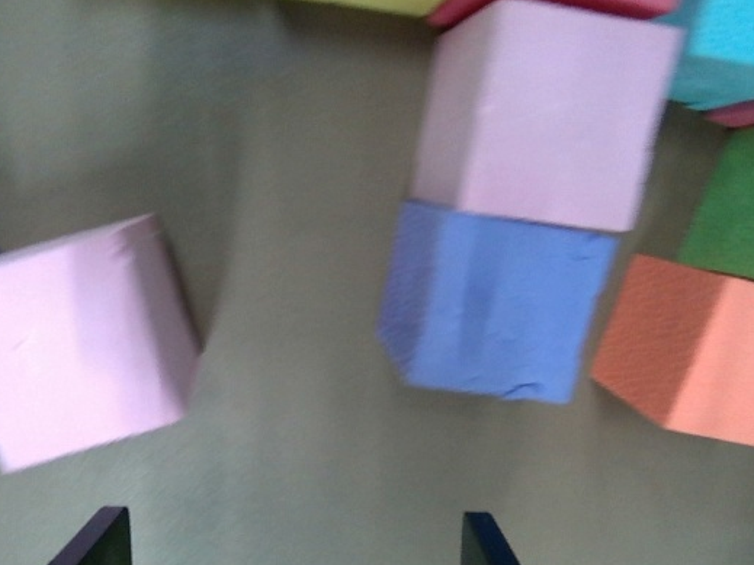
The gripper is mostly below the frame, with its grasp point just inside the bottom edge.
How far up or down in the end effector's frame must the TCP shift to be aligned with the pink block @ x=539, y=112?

12.7 cm up

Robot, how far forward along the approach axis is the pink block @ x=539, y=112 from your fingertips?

~1.7 cm

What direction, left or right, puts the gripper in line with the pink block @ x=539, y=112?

right

